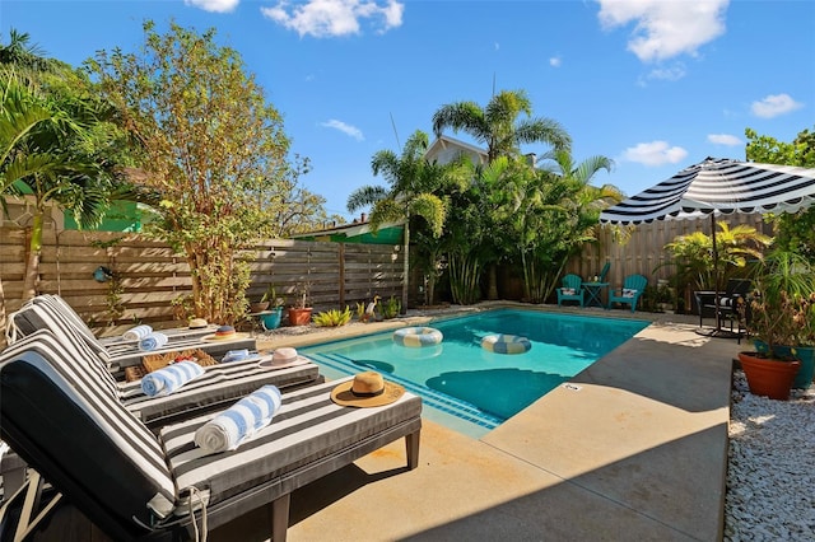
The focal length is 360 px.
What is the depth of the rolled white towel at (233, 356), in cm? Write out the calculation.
Opposite edges: (221, 358), (249, 354)
True size ≈ 29.3 cm
Size in pixels = √((249 - 221)² + (358 - 354)²) = 28 px
Distance from the camera = focal length · true size / size in pixels = 360 · 29.3 / 28 = 376.7 cm
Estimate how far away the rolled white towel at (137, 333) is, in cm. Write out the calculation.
Opposite edges: (123, 339), (151, 326)
True size ≈ 37.6 cm
Size in pixels = √((151 - 123)² + (339 - 326)²) = 31 px
Distance from the camera = focal length · true size / size in pixels = 360 · 37.6 / 31 = 436.6 cm
